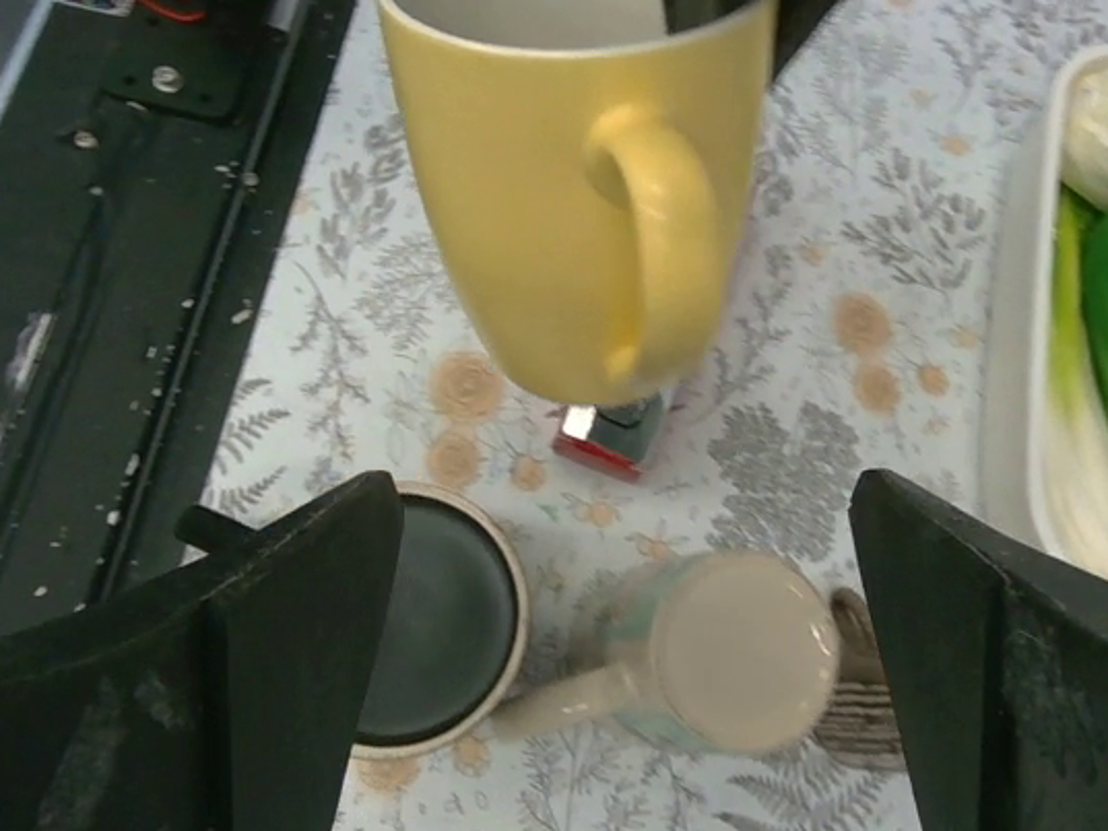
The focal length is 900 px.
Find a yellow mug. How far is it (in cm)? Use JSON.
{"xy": [580, 114], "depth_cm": 15.8}
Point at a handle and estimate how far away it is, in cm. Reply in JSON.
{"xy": [642, 145], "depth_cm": 15.8}
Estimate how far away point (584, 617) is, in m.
0.457
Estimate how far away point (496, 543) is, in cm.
34.9
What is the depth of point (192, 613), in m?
0.086
